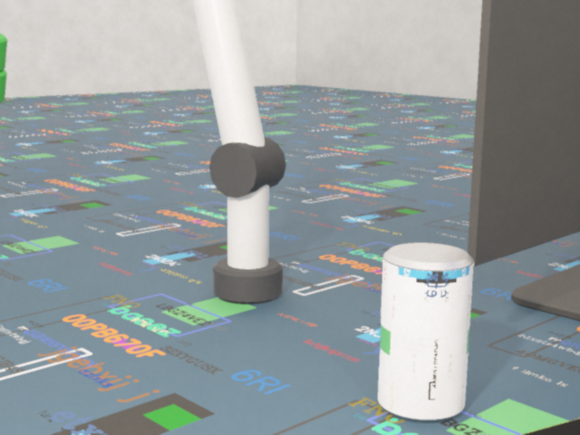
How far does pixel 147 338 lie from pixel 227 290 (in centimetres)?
12.5

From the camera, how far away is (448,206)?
141.6cm

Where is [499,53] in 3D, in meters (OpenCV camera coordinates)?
(0.164, -0.128, 0.676)

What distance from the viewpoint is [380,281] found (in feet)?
3.248

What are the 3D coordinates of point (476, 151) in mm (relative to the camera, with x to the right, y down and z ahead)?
(148, -52, 684)

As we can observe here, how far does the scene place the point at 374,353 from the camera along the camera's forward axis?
770mm

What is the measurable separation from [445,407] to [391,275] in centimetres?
10.6

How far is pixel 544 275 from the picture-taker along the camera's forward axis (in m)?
1.024

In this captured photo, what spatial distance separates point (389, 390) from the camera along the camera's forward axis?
2.102ft

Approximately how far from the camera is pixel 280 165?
907 millimetres

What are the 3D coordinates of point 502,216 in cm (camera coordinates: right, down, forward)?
(17.7, -0.1, 71.9)

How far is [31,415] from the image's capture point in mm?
642

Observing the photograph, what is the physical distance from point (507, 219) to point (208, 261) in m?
0.444

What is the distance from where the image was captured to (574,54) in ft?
2.503

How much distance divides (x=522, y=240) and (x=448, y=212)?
24.36 inches

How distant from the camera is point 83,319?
0.851 m

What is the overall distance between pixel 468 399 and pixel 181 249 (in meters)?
0.533
